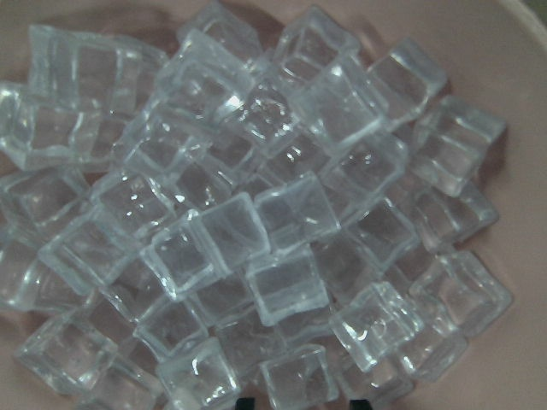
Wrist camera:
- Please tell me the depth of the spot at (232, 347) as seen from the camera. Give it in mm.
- 152 mm.
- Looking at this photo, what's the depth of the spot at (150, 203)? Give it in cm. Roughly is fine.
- 14 cm.
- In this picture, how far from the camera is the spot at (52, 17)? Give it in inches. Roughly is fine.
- 5 in.
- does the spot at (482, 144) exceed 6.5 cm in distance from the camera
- Yes.
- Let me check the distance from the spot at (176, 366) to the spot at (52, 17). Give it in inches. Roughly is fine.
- 5 in.
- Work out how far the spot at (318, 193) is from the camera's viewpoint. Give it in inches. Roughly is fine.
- 5 in.
